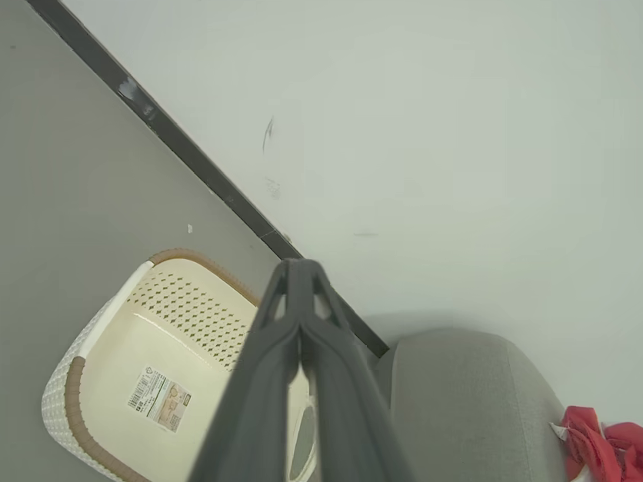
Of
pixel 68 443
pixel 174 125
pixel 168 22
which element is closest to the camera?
pixel 68 443

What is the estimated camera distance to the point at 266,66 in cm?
51.2

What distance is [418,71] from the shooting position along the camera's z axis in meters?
0.48

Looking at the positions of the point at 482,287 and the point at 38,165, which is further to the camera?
the point at 482,287

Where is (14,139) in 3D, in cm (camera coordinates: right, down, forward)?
(-37.8, -12.4, 42.8)

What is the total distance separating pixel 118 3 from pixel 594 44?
1.998ft

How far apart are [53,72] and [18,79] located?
55 millimetres

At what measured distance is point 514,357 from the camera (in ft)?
2.17

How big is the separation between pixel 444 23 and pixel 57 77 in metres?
0.53

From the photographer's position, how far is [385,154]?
22.35 inches

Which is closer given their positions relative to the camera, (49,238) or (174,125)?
(49,238)

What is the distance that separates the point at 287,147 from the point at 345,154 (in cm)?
9.4

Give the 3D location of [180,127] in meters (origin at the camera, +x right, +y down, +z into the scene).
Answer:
(-0.235, -0.187, 0.606)

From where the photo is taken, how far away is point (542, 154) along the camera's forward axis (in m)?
0.52

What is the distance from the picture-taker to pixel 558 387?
853mm

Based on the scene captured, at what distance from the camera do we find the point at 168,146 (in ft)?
2.04

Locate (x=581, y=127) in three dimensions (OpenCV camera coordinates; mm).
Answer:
(334, -145, 481)

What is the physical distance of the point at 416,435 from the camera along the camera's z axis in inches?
24.62

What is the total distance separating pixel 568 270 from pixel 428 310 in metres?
0.26

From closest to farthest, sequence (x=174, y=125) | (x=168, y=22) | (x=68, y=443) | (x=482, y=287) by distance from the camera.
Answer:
(x=68, y=443) → (x=168, y=22) → (x=174, y=125) → (x=482, y=287)

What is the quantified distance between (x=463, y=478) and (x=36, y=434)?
1.758 ft

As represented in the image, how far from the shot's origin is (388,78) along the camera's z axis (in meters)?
0.49

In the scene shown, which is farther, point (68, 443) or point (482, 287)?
point (482, 287)
